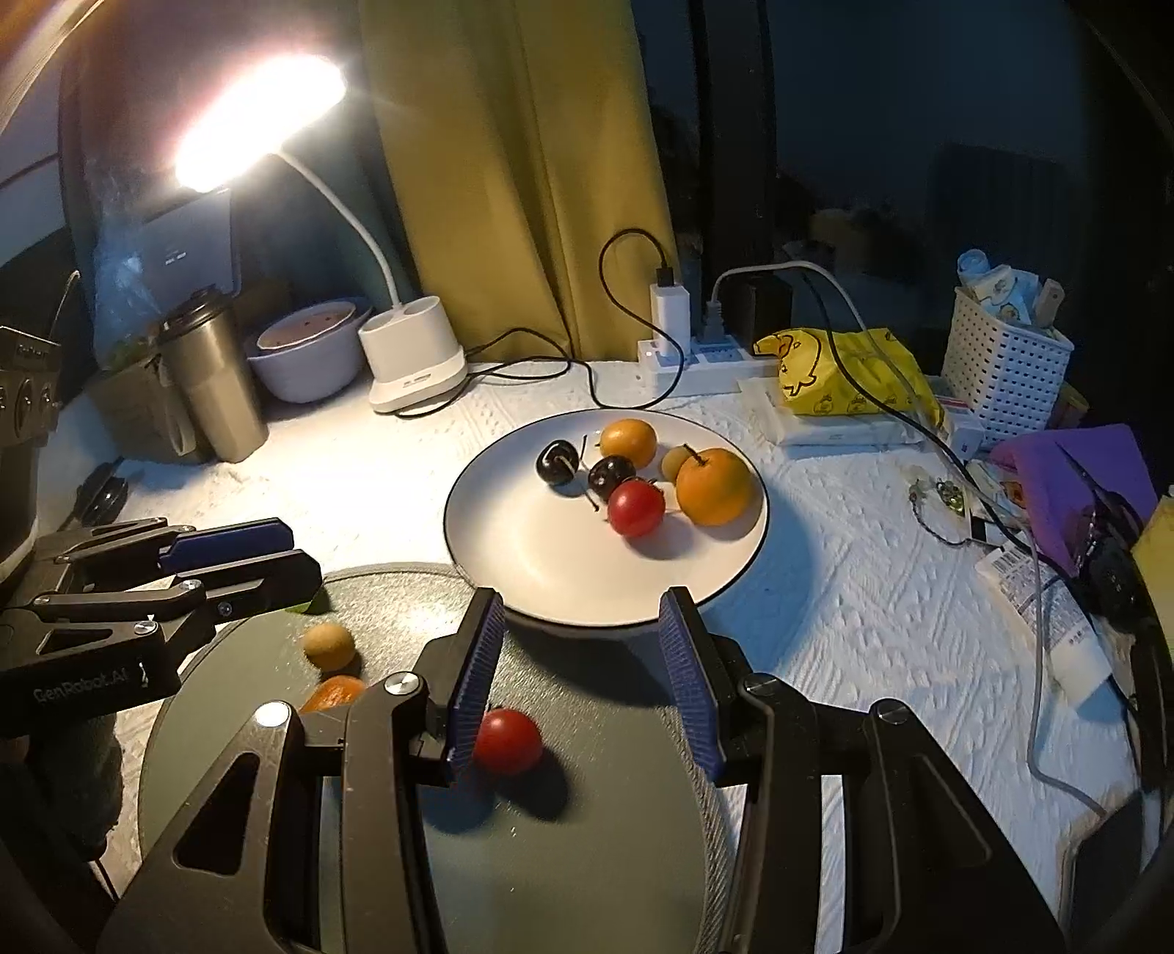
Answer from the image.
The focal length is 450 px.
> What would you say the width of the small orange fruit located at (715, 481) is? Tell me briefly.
43 mm, roughly.
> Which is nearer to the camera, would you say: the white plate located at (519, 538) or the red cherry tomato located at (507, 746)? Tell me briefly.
The red cherry tomato is the nearer one.
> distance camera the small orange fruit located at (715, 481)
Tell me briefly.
It's about 226 mm away.
